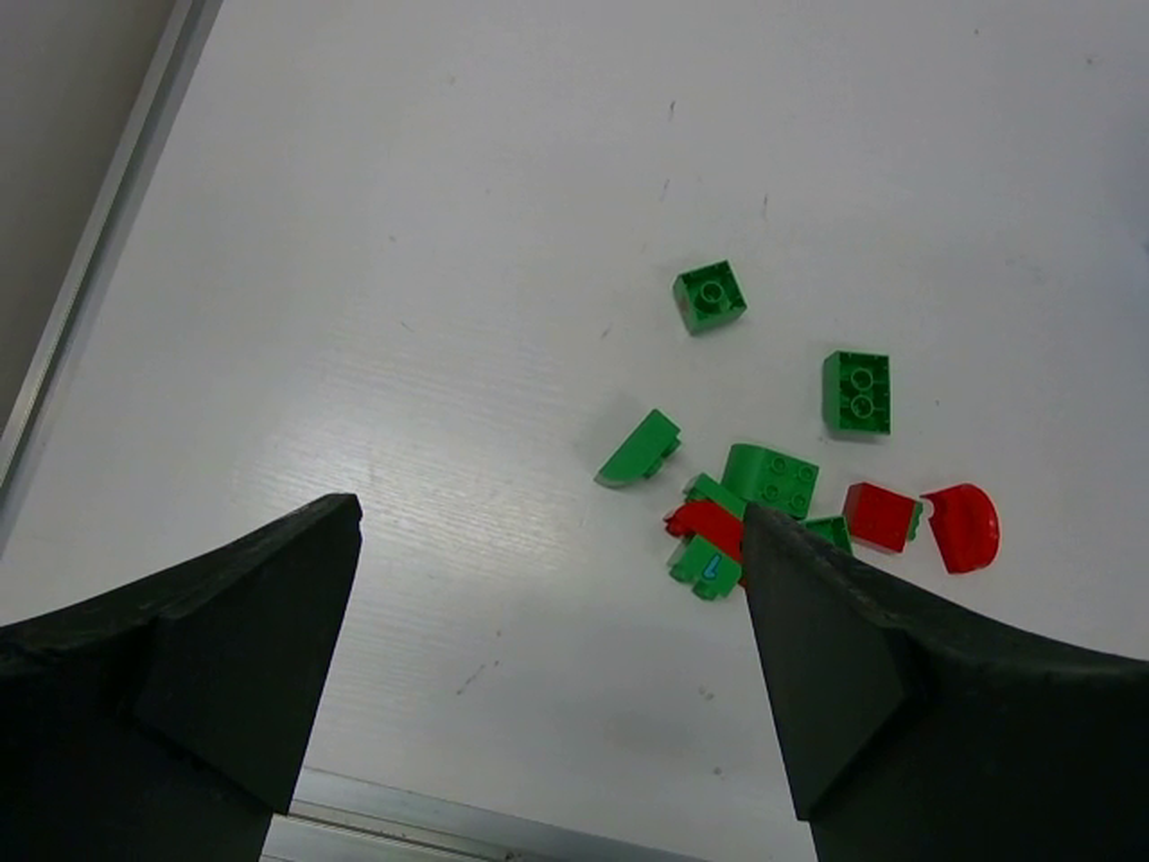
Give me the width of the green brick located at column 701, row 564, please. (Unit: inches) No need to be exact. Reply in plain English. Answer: To fit around the green brick located at column 701, row 564, the fingers should spread 1in.
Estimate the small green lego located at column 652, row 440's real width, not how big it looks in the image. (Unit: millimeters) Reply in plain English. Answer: The small green lego located at column 652, row 440 has a width of 23mm.
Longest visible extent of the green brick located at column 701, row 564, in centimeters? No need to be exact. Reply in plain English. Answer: The overall length of the green brick located at column 701, row 564 works out to 4cm.
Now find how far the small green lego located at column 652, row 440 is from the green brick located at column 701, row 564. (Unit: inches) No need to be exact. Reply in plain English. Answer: The estimated distance from the small green lego located at column 652, row 440 to the green brick located at column 701, row 564 is 3in.
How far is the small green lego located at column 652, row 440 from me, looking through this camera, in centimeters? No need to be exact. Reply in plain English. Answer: The small green lego located at column 652, row 440 has a depth from the camera of 38cm.
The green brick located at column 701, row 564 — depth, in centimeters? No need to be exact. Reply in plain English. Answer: Seen from the camera, the green brick located at column 701, row 564 lies at a depth of 37cm.
